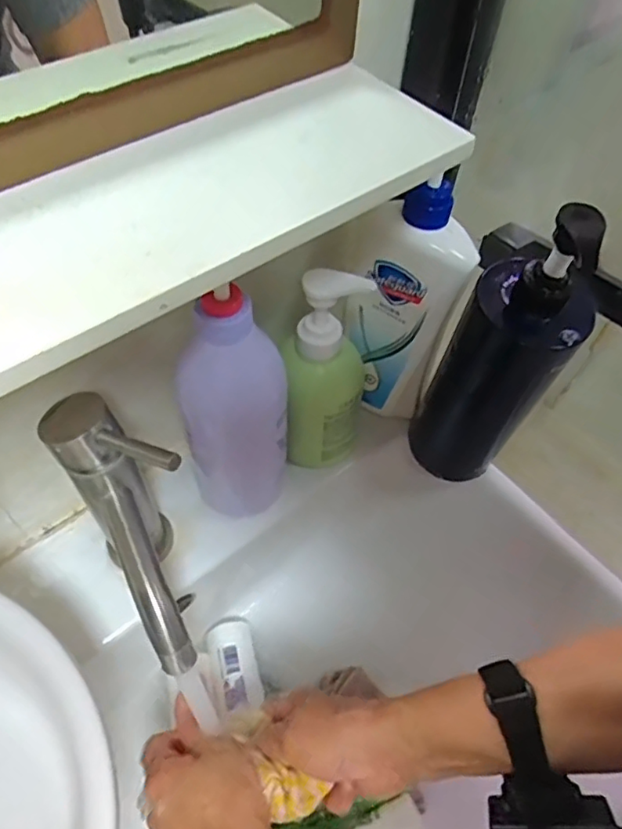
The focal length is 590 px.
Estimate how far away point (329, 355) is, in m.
0.454
